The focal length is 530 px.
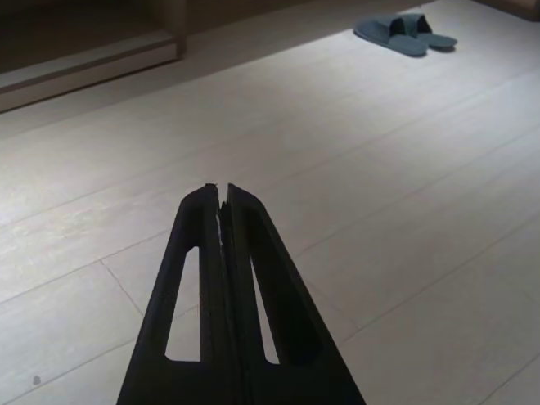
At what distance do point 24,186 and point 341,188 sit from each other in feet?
2.353

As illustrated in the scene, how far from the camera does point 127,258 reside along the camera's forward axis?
1.009 m

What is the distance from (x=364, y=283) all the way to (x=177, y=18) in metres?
1.008

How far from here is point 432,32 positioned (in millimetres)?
1977

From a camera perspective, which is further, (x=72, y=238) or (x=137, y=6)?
(x=137, y=6)

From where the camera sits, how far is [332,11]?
81.43 inches

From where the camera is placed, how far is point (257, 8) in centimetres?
203.5

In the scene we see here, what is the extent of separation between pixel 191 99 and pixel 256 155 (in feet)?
1.035

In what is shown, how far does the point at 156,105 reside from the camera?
1462mm

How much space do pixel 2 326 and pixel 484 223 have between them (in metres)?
0.983

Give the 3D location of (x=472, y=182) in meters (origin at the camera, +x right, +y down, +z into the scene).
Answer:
(0.454, -0.045, 1.325)

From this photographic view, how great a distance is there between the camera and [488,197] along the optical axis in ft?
4.204

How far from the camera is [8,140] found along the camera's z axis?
1272 mm

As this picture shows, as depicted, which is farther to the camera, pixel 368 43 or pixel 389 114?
pixel 368 43

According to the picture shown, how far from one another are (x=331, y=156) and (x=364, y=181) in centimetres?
11.1

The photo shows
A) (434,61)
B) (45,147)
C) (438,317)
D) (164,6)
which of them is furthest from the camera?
(434,61)

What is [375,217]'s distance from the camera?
46.80 inches

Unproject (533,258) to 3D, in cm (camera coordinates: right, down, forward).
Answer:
(50.7, 11.1, 114.4)

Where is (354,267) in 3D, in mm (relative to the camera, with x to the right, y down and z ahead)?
(158, 126, 1064)

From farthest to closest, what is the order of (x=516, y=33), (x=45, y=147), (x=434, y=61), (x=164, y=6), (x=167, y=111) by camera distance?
(x=516, y=33) → (x=434, y=61) → (x=164, y=6) → (x=167, y=111) → (x=45, y=147)

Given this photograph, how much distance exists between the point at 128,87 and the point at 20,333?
883mm

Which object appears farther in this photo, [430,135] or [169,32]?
[169,32]

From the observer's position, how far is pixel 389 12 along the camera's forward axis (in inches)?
82.20
